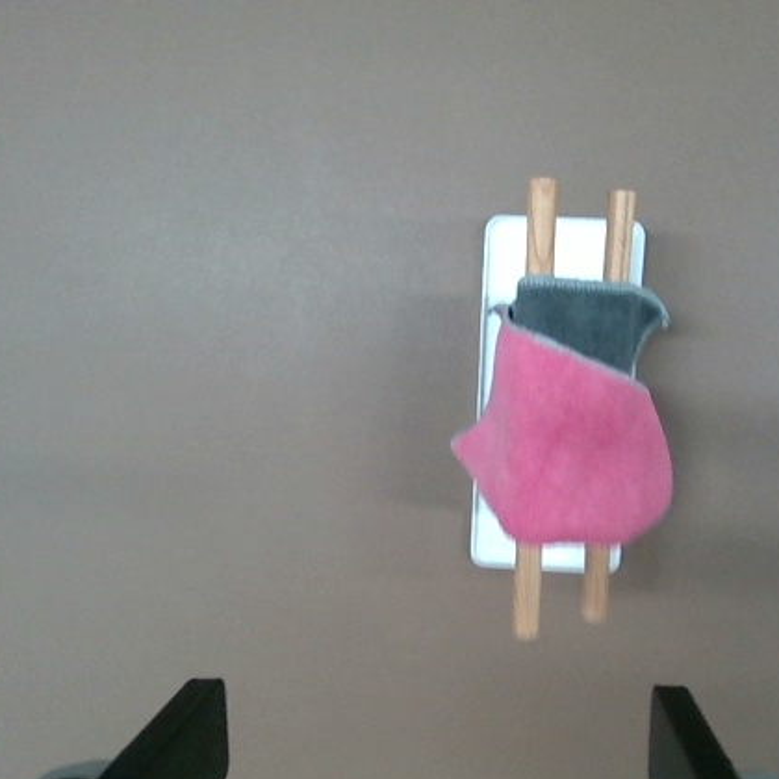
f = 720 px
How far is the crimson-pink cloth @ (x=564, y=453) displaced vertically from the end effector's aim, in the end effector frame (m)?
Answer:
up: 0.043m
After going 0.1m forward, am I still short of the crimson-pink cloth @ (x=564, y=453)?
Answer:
yep
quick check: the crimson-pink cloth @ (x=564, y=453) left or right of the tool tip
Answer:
right
